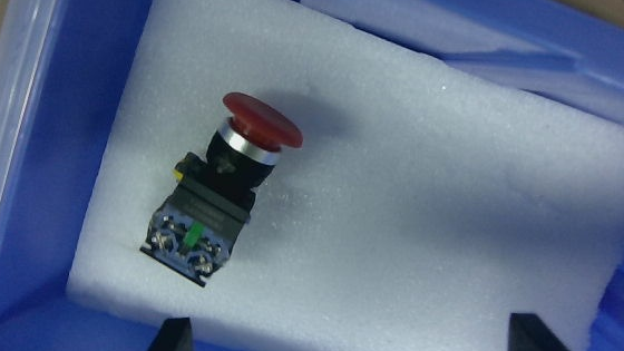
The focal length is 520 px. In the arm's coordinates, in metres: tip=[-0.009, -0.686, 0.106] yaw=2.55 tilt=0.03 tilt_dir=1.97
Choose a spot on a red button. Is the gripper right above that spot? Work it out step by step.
Red button: at (256, 122)
Where the gripper would land: (327, 236)
Error right in the image ≈ -0.029 m
Error up in the image ≈ 0.061 m
Image right, in the arm's axes = (cos(yaw), sin(yaw)) = (cos(2.55), sin(2.55)) = (-0.830, 0.558)
Image up, in the arm's axes = (-sin(yaw), cos(yaw)) = (-0.558, -0.830)
Move = error right × image right + error up × image up = -0.029 × (-0.830, 0.558) + 0.061 × (-0.558, -0.830) = (-0.010, -0.067) m
Target = tip + move = (-0.009, -0.686) + (-0.010, -0.067) = (-0.019, -0.753) m
Length of the move = √((-0.010)² + (-0.067)²) = 0.068 m
Lined up (within 0.02 m)? 0.068 ≥ 0.02, so no
